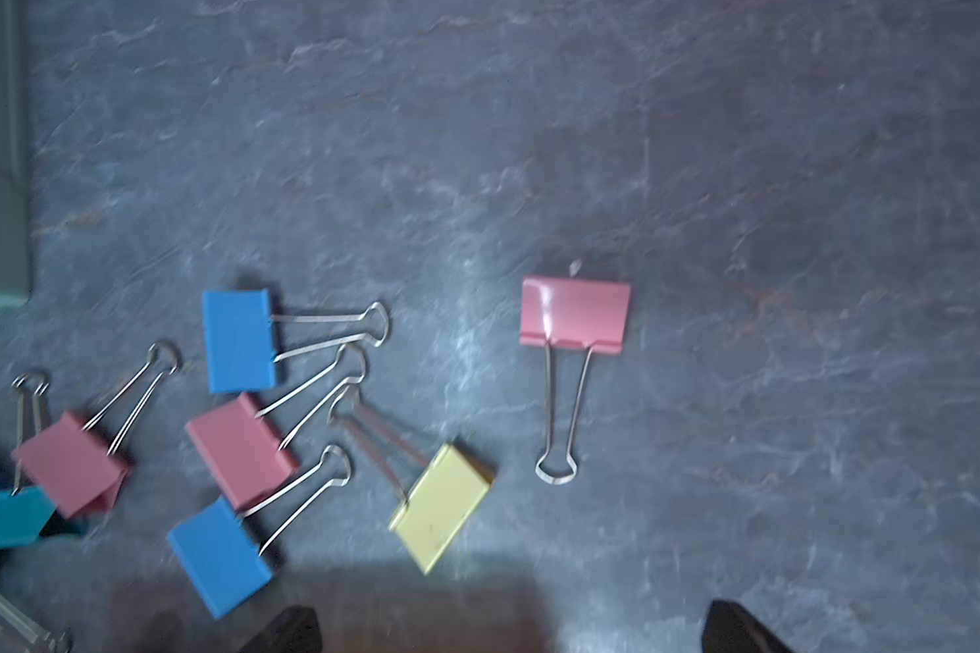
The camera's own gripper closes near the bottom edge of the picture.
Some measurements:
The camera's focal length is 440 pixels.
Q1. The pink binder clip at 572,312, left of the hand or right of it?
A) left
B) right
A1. B

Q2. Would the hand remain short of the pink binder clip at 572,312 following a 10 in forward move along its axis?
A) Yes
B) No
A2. B

